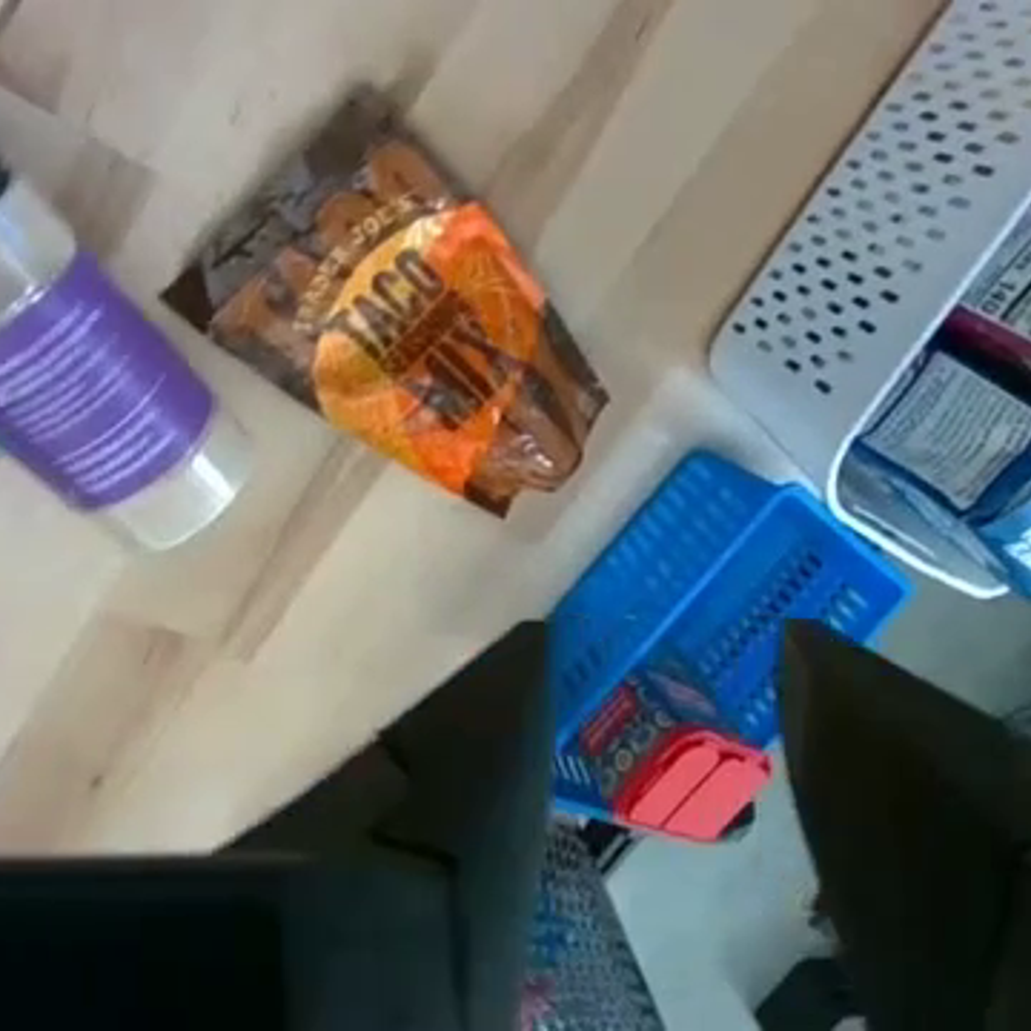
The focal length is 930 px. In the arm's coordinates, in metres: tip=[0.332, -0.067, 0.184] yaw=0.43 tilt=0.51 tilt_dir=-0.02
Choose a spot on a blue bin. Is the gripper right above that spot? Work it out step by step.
Blue bin: at (723, 614)
Where the gripper would land: (320, 236)
Offset right in the image ≈ 0.153 m
Offset up in the image ≈ -0.196 m
Image right, in the arm's axes = (cos(yaw), sin(yaw)) = (cos(0.43), sin(0.43)) = (0.909, 0.417)
Image up, in the arm's axes = (-sin(yaw), cos(yaw)) = (-0.417, 0.909)
Move = offset right × image right + offset up × image up = 0.153 × (0.909, 0.417) + (-0.196) × (-0.417, 0.909) = (0.221, -0.114) m
Target = tip + move = (0.332, -0.067) + (0.221, -0.114) = (0.553, -0.181) m
Length of the move = √(0.221² + (-0.114)²) = 0.249 m
Lined up (within 0.02 m)? 0.249 ≥ 0.02, so no
